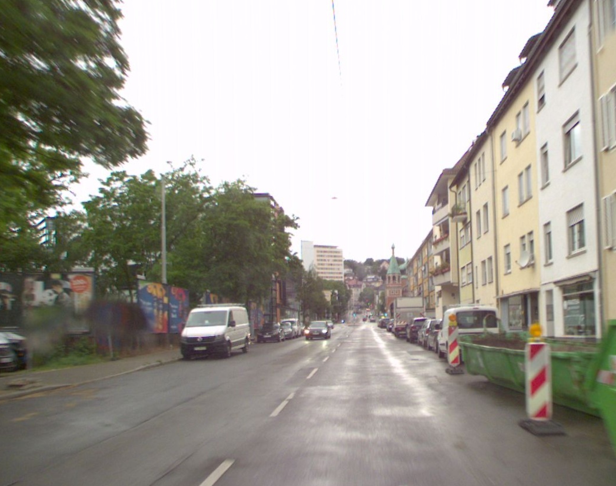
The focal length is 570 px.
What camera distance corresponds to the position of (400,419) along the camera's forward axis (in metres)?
7.65

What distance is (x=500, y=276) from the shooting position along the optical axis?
31259mm

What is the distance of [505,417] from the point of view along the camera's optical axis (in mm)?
7585

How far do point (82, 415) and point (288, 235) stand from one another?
45681mm

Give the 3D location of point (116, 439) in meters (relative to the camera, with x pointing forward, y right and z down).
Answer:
(7.10, -2.36, 2.45)

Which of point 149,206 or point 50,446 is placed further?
point 149,206

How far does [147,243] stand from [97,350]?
29710 mm

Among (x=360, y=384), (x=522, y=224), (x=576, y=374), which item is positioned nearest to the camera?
(x=576, y=374)

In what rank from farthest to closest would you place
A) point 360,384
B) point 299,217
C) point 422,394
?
1. point 299,217
2. point 360,384
3. point 422,394

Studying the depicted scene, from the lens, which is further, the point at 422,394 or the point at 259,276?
the point at 259,276

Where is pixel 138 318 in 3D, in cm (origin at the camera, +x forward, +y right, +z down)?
(2734, -782, 360)

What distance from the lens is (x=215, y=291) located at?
137 feet

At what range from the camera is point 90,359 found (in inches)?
859

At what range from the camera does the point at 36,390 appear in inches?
533

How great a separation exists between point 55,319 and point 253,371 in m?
10.3

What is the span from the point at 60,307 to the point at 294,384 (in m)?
14.2

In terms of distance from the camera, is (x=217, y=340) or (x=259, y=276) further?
(x=259, y=276)

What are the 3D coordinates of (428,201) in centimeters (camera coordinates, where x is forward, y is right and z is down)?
(5950, 1276, -404)

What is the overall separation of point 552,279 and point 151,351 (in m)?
18.6

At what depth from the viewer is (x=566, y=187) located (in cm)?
2148

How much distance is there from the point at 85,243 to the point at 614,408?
4885 centimetres

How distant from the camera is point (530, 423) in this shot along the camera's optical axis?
7043 mm

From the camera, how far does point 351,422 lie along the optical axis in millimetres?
7608
